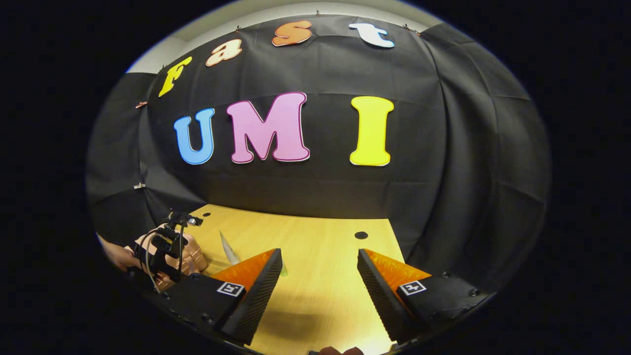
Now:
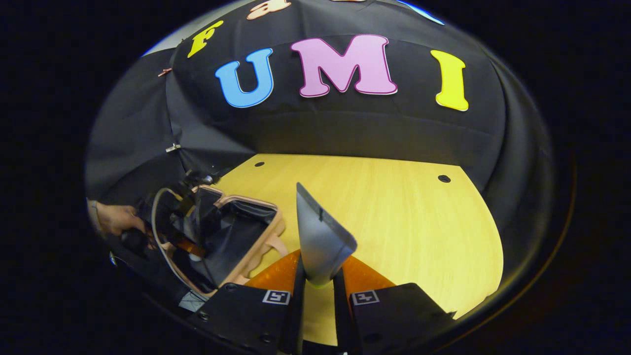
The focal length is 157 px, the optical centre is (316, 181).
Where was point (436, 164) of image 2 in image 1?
[360, 220]
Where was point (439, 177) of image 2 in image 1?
[356, 234]
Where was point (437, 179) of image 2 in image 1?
[353, 236]
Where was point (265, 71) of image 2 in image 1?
[208, 132]
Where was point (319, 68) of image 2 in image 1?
[245, 135]
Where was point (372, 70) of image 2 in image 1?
[288, 136]
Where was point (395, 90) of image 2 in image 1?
[307, 156]
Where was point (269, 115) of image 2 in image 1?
[211, 174]
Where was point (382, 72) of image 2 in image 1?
[296, 137]
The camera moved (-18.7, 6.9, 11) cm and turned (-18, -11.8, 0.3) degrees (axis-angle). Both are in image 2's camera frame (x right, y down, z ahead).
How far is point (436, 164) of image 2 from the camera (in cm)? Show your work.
Same point in image 1: (360, 220)
Lens distortion: too large to triangulate
Depth ≈ 54.4 cm
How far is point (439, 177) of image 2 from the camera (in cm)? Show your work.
Same point in image 1: (356, 234)
Lens distortion: too large to triangulate
Depth ≈ 47.0 cm
